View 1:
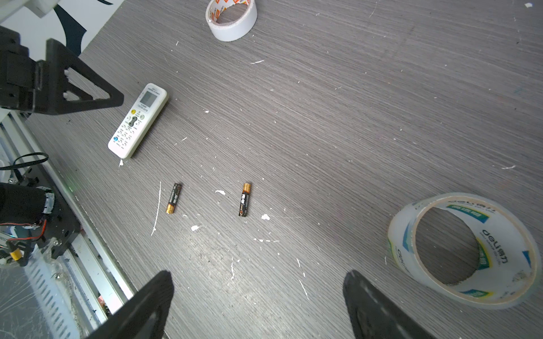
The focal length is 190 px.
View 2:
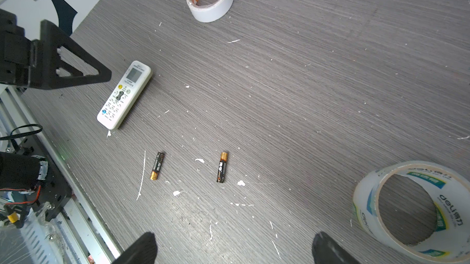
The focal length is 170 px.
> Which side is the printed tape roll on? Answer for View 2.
Right
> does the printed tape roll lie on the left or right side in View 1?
Right
